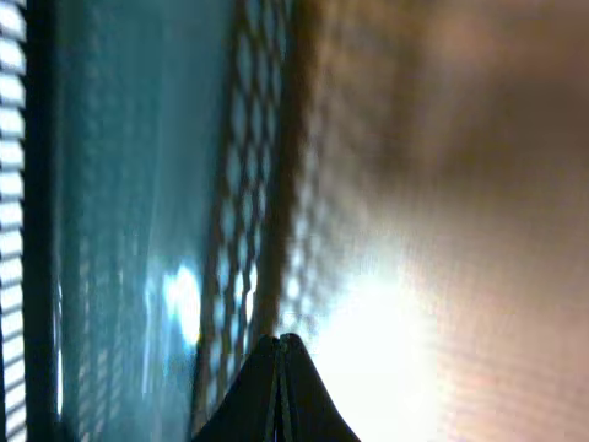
Operator: I'm trying to figure out if point [134, 290] or point [345, 120] is closer to the camera. Which? Return JSON.
Robot: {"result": "point [345, 120]"}
Operator: What distance is point [496, 276] from the camera at in inches? Roughly is fine. Return JSON.
Robot: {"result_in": 5}
Operator: Give the depth of point [403, 251] relative to the camera. Give it in inches. Roughly is fine. Return JSON.
Robot: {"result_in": 6}
Operator: How far away does point [25, 278] sit from the point where this was shot in inches? Roughly is fine. Return JSON.
Robot: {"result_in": 7}
